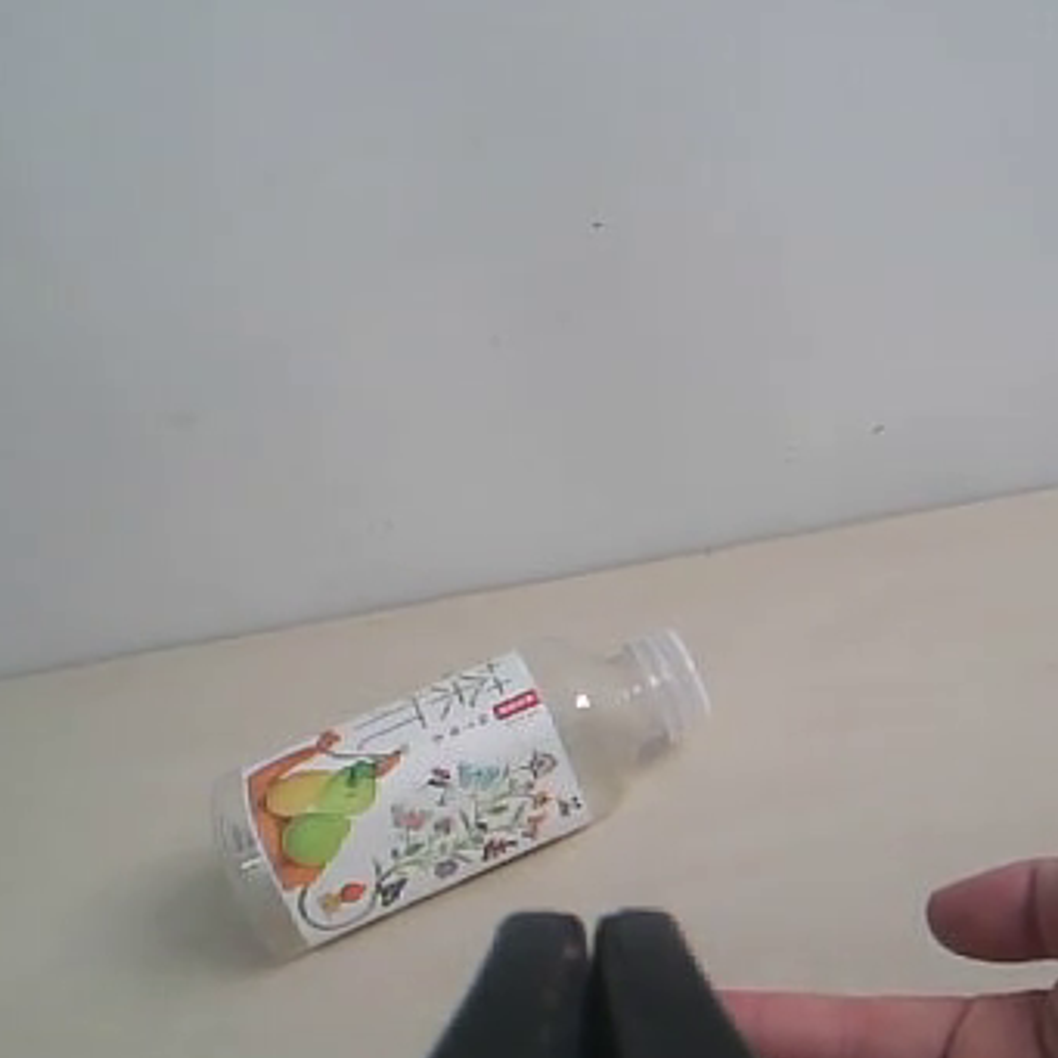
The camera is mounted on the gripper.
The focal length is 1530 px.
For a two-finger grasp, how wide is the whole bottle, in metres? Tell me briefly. 0.063 metres wide.
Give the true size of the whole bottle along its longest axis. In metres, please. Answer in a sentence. That's around 0.167 metres.
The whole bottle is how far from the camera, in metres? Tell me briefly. Looks like 0.478 metres.
